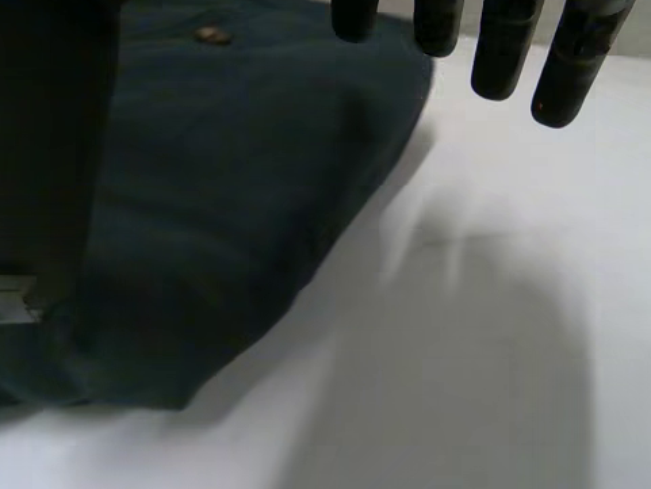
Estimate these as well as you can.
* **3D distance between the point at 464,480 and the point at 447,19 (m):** 0.12
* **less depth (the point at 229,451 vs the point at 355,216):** point at 229,451
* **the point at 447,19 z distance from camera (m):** 0.15
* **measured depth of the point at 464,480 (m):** 0.13
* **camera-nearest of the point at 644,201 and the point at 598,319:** point at 598,319
